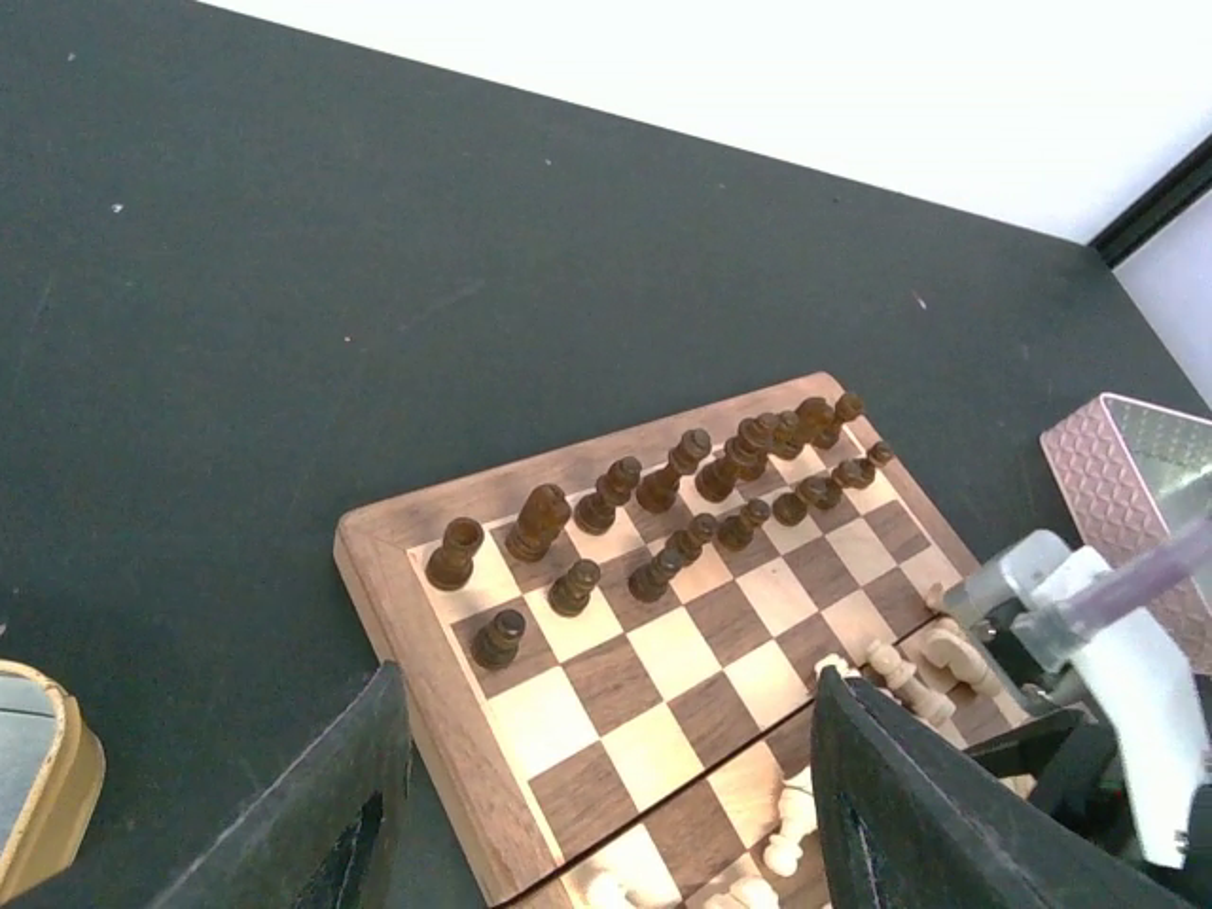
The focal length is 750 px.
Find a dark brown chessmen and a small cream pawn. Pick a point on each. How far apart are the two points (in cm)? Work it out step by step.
Dark brown chessmen: pixel (616, 483), depth ≈ 28.7 cm
Small cream pawn: pixel (936, 709), depth ≈ 30.9 cm
Gap across the image ≈ 16.4 cm
Depth gap = 30.9 − 28.7 = 2.2 cm
Straight-line distance = √(gap across the image² + depth gap²) = √(16.4² + 2.2²) = 16.5 cm
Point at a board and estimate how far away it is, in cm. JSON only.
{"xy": [705, 837], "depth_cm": 25.8}
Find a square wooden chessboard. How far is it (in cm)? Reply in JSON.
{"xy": [625, 699], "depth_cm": 27.5}
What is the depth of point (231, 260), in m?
0.350
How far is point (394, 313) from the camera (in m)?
0.369
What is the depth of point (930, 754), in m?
0.069
